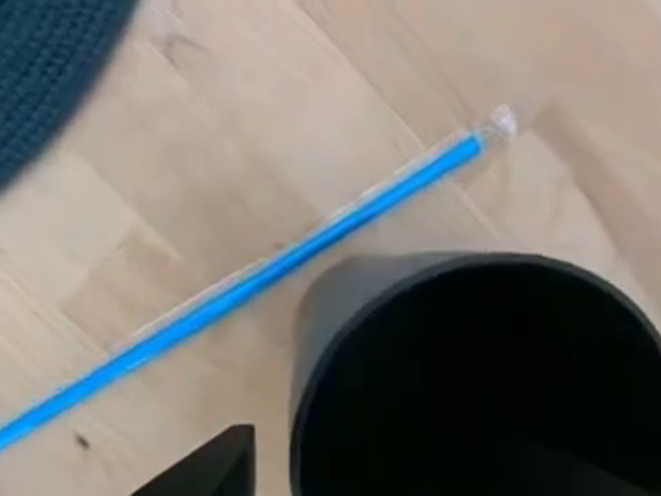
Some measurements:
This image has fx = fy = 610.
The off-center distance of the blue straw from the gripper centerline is 0.045 meters left.
